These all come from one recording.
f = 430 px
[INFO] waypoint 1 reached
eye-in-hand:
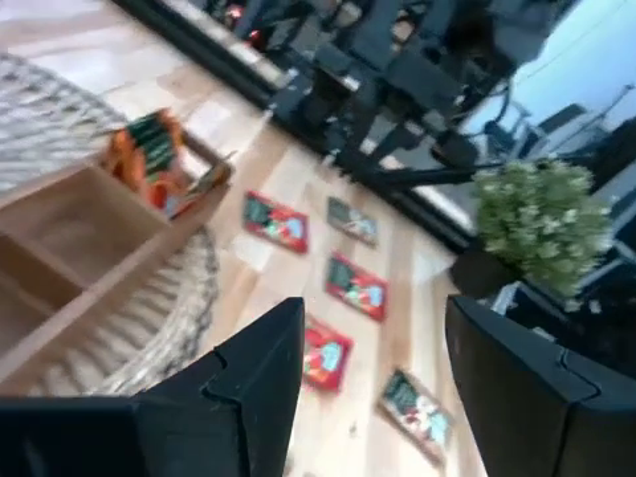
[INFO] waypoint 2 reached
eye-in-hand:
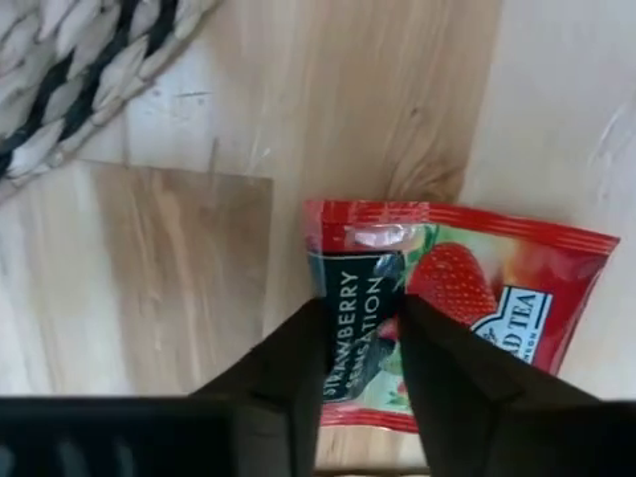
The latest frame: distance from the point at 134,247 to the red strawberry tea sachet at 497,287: 7 centimetres.
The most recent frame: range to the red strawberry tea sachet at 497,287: 9 centimetres.
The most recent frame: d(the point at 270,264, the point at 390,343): 3 centimetres.
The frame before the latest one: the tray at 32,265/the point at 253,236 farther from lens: The point at 253,236.
